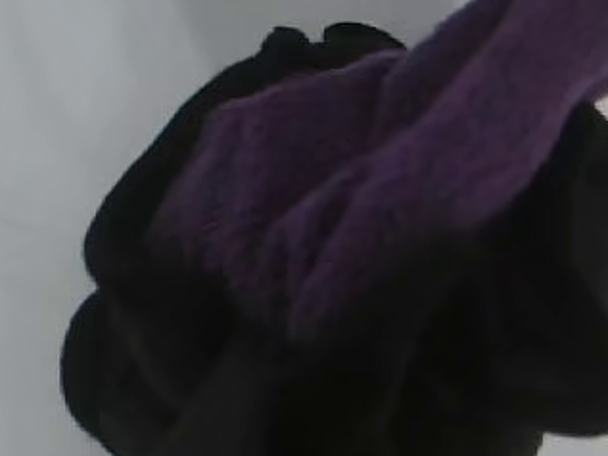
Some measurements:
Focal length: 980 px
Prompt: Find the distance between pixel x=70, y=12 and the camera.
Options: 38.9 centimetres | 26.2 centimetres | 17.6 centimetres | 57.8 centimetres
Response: 26.2 centimetres

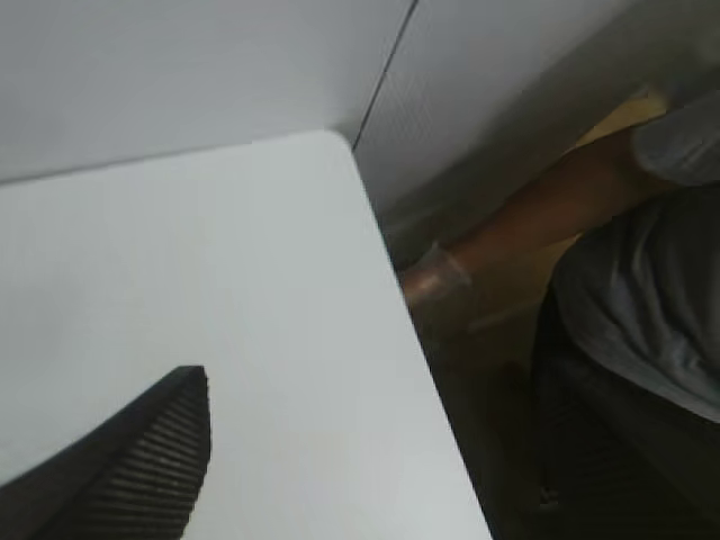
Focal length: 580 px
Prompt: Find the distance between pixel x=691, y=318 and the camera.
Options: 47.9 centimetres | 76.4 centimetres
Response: 47.9 centimetres

